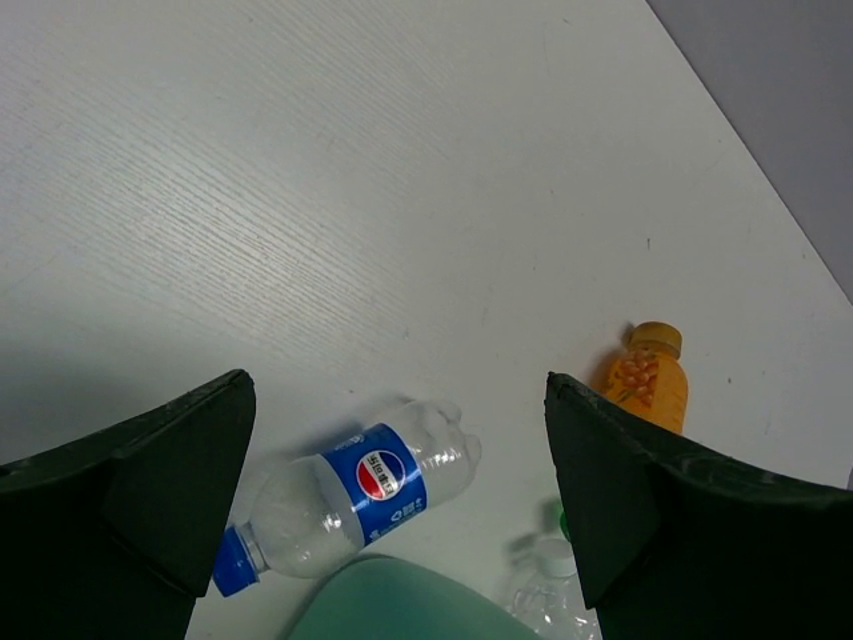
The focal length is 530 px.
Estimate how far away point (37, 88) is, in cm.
23.2
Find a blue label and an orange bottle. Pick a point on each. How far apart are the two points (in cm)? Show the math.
Blue label: pixel (377, 470), depth ≈ 28.2 cm
Orange bottle: pixel (647, 380), depth ≈ 40.1 cm
Gap in the image plane ≈ 20.2 cm
Depth gap = 40.1 - 28.2 = 11.9 cm
Total distance = √(gap in the image plane² + depth gap²) = √(20.2² + 11.9²) = 23.4 cm
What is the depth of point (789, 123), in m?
0.492
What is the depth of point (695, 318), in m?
0.511
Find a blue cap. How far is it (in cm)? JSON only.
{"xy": [235, 572], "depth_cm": 25.7}
